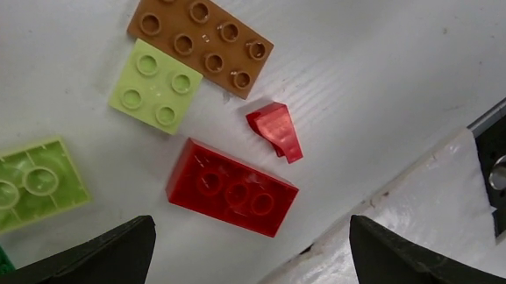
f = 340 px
Using top-left origin pixel coordinates, which of the red brick located at x=232, y=188 or the lime square located at x=156, y=87 has the maximum vertical coordinate?

the red brick

Seen from the camera, to align the gripper with the upturned lime brick located at x=28, y=185, should I move the gripper right or left?

left

Between the claim that the lime square located at x=156, y=87 is further left than the red brick located at x=232, y=188 and the claim that the red brick located at x=232, y=188 is further left than the lime square located at x=156, y=87, which is correct, the first claim or the second claim?

the first claim

If this photo were mirrored horizontally, would the upturned lime brick located at x=28, y=185 appear to the right or left of the lime square located at x=156, y=87?

right

